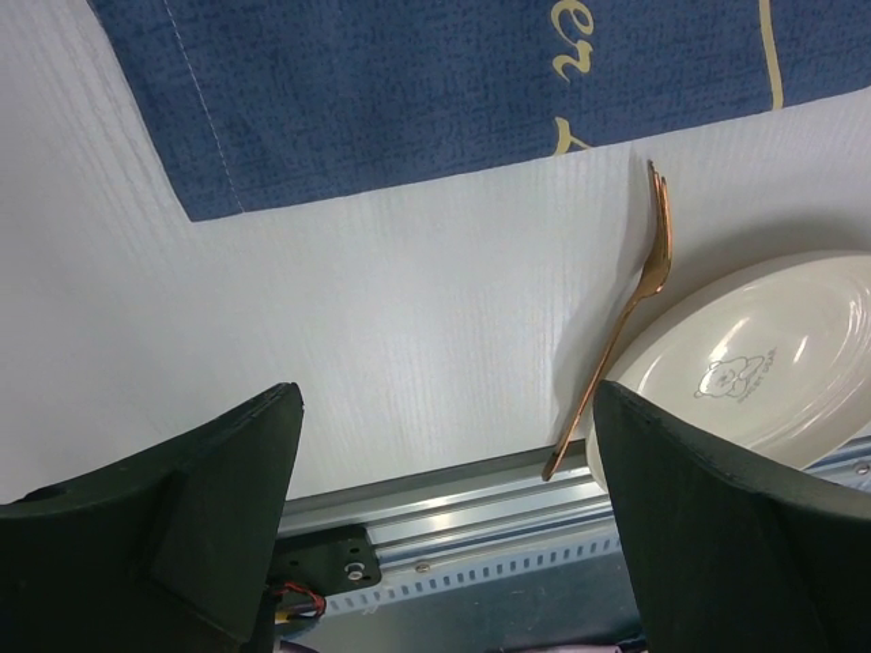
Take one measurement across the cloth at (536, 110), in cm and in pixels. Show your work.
Real size ≈ 22.6 cm
Opposite edges: (140, 110), (769, 110)
Size in the image = 769 - 140 = 629 px
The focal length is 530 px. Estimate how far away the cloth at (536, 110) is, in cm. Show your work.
Distance = focal length × real size / size in the image = 530 × 22.6 / 629 = 19.0 cm
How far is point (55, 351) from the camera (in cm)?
22.4
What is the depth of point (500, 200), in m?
0.217
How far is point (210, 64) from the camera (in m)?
0.163
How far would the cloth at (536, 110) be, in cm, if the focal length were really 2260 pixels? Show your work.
Distance = focal length × real size / size in the image = 2260 × 22.6 / 629 = 81.2 cm
